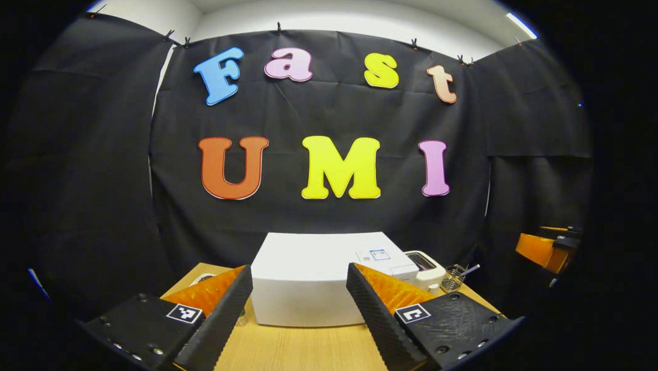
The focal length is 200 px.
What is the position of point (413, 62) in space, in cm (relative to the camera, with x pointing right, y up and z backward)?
(49.9, 75.5, -82.8)

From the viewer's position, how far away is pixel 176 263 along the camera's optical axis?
660 mm

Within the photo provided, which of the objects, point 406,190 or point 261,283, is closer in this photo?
point 261,283

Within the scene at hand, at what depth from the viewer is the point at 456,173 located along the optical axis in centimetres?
84.7

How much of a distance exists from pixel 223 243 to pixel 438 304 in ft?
2.664

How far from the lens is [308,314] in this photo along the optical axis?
36.8cm

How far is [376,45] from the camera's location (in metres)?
0.775

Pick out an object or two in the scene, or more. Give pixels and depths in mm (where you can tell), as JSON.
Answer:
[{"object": "toaster", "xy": [427, 267], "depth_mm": 508}, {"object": "bench", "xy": [293, 358]}]

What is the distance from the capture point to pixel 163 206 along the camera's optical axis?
0.635 metres

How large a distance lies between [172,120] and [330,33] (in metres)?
0.906

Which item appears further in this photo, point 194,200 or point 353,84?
point 353,84

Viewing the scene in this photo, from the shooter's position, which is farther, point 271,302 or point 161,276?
point 161,276

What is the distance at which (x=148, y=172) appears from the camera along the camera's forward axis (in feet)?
1.883

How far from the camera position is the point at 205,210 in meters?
0.684

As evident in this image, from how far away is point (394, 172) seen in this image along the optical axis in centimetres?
83.7

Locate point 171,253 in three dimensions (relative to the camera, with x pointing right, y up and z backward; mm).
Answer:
(-707, -366, -650)

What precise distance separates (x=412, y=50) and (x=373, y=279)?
50.23 inches

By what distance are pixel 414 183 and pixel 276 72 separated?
2.695 ft
